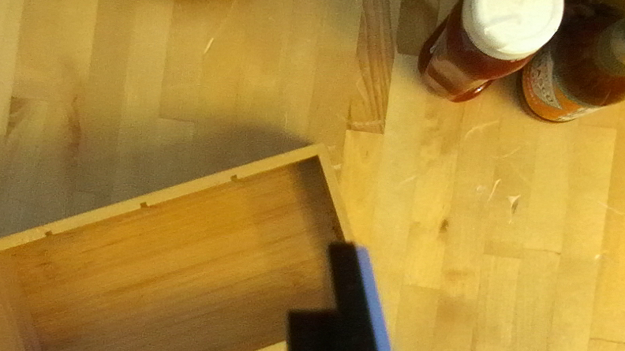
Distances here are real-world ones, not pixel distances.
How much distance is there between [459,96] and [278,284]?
7.38 inches

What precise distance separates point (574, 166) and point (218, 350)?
0.962 feet

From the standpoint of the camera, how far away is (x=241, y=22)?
0.62 meters

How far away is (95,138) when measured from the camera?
61.6 centimetres

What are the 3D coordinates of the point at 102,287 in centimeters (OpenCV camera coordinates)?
(-15.6, 8.3, 60.3)

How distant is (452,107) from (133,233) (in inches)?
9.98

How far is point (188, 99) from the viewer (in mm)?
619

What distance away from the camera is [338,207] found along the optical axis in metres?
0.55

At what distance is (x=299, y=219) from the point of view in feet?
2.00

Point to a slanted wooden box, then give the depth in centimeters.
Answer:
[170,289], 60.4 centimeters

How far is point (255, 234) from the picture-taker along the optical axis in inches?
23.89

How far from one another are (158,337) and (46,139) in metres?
0.17

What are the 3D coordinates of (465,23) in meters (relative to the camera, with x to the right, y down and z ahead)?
(0.087, -0.087, 0.484)

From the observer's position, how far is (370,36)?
625 mm

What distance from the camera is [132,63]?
619 millimetres
